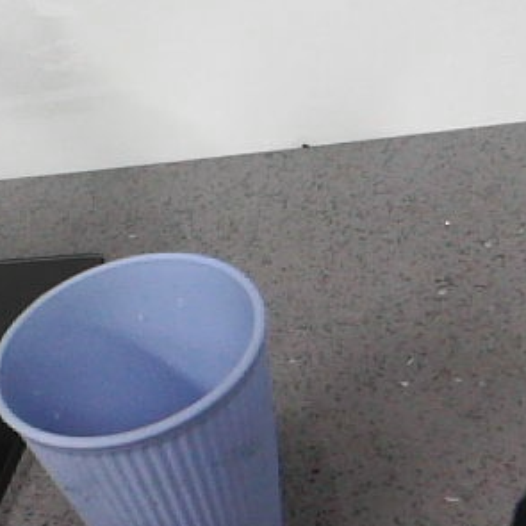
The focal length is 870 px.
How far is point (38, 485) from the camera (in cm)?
36.3
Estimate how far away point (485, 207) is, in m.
0.439
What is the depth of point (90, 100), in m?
0.531
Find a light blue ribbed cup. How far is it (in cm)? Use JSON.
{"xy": [131, 378], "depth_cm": 29.9}
